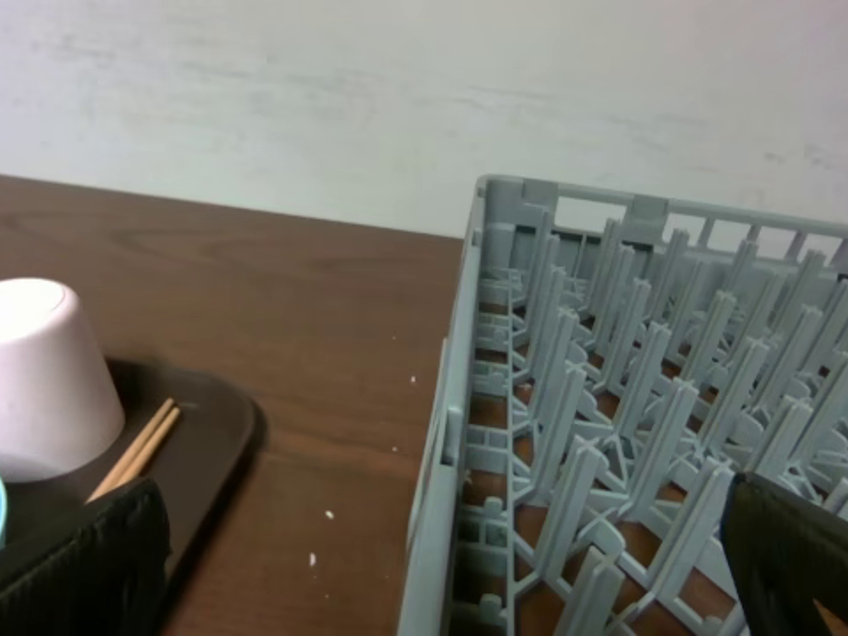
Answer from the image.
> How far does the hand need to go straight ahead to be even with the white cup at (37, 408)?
Still 15 centimetres.
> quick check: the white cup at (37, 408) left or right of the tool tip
From what I can see, left.
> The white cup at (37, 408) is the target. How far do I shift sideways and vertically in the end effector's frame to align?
It's 19 centimetres to the left and 8 centimetres down in the gripper's frame.
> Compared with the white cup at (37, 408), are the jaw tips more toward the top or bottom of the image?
The jaw tips are closer to the bottom edge than the white cup at (37, 408).
